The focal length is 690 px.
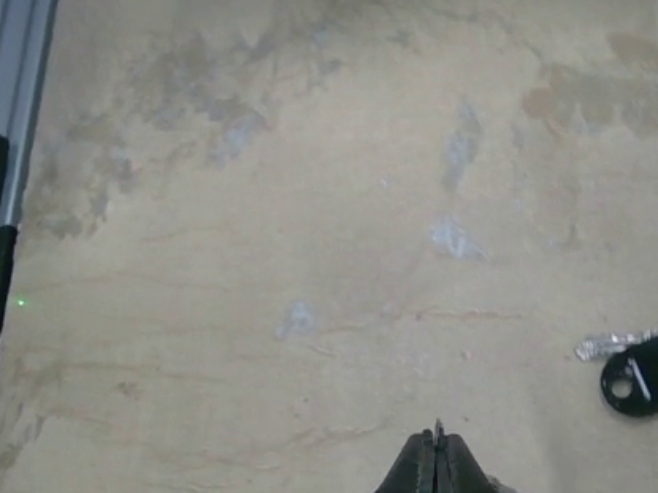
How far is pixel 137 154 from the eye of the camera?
15.07 inches

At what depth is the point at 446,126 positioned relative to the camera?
0.277 meters

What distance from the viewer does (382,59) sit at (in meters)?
0.313

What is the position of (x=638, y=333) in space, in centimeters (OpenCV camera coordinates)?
(9.5, 2.6, 20.0)

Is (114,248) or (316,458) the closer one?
(316,458)

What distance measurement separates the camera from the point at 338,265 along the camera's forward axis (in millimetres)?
277

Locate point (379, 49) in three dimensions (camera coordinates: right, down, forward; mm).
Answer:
(24, -88, 317)

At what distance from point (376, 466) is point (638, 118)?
15.1 cm

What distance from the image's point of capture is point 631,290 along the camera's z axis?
0.677 feet

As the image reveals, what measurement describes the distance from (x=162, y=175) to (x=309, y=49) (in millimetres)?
95

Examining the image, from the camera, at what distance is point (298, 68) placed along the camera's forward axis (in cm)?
34.1

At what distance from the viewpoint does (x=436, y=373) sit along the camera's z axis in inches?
9.15

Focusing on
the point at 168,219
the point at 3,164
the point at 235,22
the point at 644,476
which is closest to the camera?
the point at 644,476

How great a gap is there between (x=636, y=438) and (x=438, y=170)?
0.128 meters

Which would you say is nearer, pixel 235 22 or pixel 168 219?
pixel 168 219

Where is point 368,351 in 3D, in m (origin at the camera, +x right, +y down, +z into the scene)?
(0.015, 0.038, 0.252)

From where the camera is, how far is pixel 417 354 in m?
0.240

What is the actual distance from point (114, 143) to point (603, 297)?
282 mm

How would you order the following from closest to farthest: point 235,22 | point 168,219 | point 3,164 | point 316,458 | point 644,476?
point 644,476
point 316,458
point 168,219
point 235,22
point 3,164

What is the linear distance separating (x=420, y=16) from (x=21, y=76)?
291mm

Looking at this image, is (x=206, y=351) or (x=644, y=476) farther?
(x=206, y=351)

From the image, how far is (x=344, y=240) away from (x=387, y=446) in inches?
3.43

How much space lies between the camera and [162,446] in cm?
28.7
